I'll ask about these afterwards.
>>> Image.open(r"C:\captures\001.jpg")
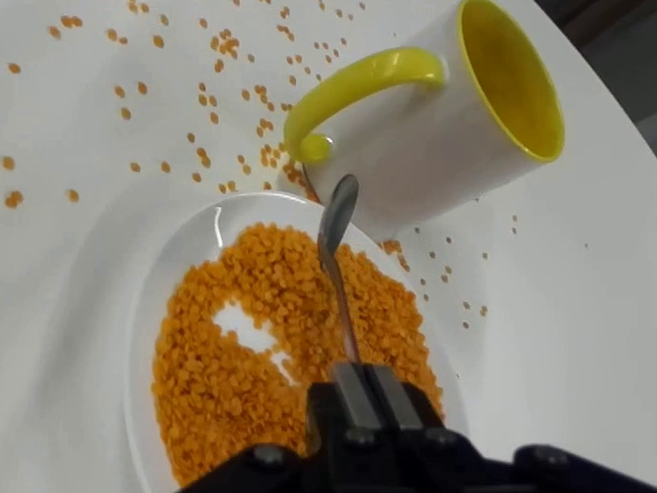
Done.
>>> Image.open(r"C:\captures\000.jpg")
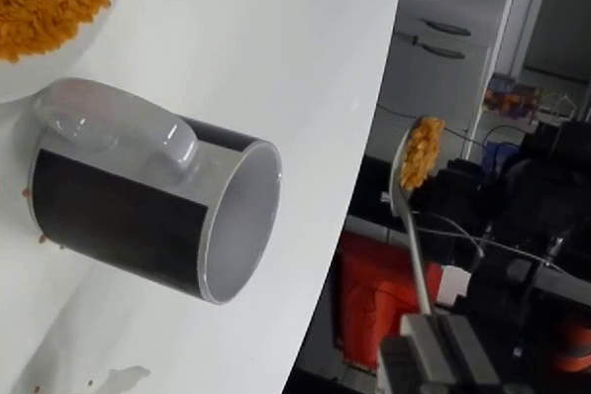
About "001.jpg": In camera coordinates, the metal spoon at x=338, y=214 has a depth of 0.247 metres.
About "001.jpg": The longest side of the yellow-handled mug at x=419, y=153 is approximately 0.124 metres.
